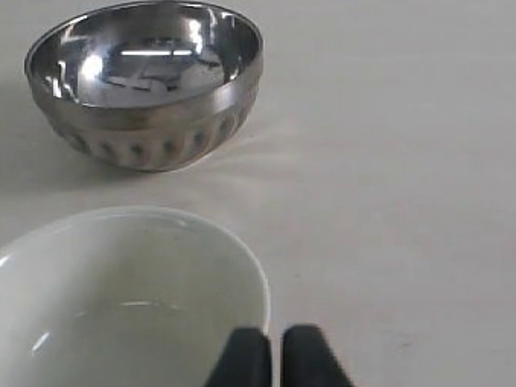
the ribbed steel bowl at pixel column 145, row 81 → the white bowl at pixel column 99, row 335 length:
18.4 centimetres
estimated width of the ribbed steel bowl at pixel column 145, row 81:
12.2 centimetres
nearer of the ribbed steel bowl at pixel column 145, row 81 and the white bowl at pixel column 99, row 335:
The white bowl
